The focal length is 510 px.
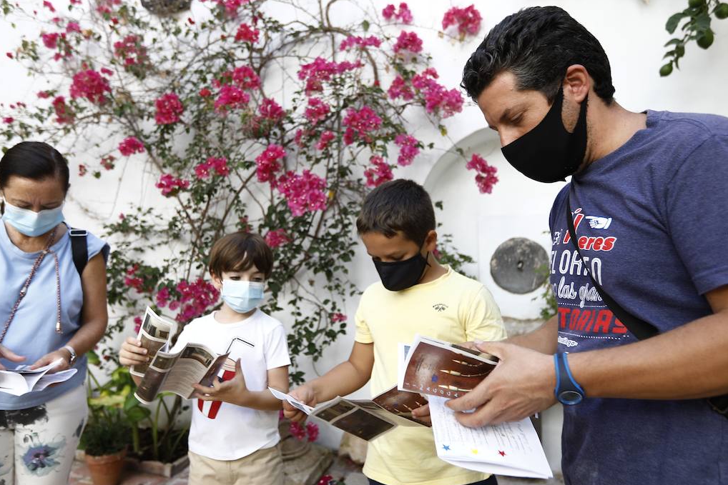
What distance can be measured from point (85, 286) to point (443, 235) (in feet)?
7.34

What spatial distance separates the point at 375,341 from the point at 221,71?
8.34 ft

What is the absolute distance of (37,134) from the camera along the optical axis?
4.46 m

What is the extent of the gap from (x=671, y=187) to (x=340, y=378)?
4.38 ft

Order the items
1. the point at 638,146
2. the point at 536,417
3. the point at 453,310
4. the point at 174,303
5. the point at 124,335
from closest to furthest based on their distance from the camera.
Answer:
the point at 638,146 < the point at 453,310 < the point at 536,417 < the point at 174,303 < the point at 124,335

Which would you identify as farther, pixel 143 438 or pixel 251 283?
pixel 143 438

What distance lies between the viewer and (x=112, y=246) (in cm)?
421

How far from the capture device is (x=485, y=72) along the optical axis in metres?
1.17

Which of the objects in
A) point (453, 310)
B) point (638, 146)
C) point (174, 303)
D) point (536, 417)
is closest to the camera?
point (638, 146)

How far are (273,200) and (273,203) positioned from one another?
0.52ft

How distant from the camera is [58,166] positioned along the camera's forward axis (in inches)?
79.6

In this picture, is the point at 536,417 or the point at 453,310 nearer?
the point at 453,310

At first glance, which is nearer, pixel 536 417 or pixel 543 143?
pixel 543 143

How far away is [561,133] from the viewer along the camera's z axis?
1139 mm

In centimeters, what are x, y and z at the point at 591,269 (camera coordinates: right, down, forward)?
(48, 6, 110)

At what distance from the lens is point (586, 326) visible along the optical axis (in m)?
1.16

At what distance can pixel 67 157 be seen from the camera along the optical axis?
14.6 ft

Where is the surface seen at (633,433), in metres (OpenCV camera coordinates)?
(0.55, 0.39, 1.08)

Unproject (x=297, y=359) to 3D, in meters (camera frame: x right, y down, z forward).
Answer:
(-0.49, 0.85, 3.73)

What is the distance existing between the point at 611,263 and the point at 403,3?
2.90m

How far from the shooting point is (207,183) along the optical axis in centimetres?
363

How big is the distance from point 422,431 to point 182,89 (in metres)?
3.19

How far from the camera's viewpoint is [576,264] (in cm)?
119
